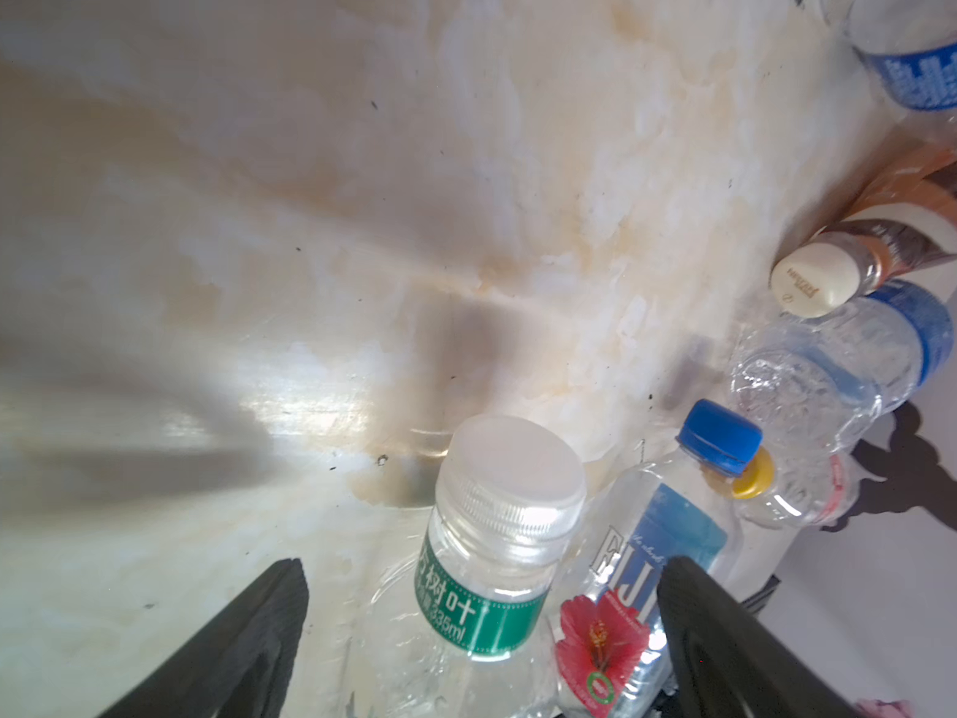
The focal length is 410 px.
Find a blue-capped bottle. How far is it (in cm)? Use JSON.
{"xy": [663, 514], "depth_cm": 20.5}
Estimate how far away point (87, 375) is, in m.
0.080
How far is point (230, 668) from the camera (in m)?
0.069
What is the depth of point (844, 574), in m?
0.583
